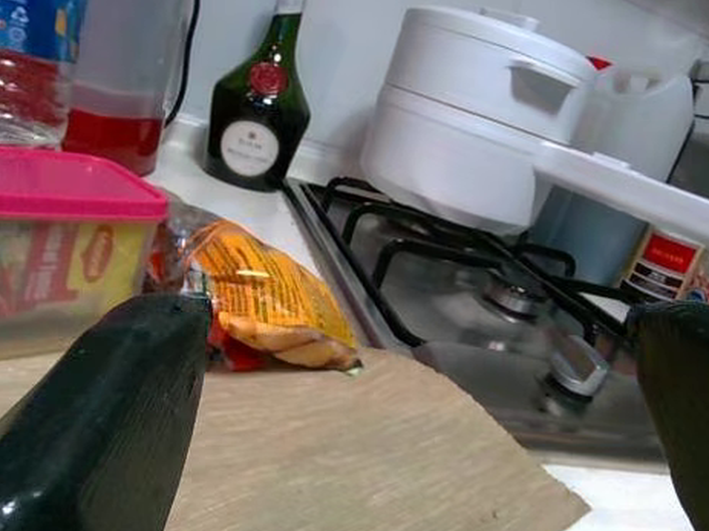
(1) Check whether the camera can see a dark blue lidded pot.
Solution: Nope
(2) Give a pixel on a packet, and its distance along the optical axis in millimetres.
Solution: (264, 297), 268 millimetres
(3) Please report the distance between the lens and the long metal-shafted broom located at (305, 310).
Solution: Long metal-shafted broom not visible
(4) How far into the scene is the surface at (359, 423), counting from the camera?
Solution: 258 millimetres
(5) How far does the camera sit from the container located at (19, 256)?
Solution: 224 millimetres
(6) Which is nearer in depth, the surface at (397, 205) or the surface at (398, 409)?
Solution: The surface at (398, 409)
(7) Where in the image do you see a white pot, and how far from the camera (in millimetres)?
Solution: (483, 110), 525 millimetres
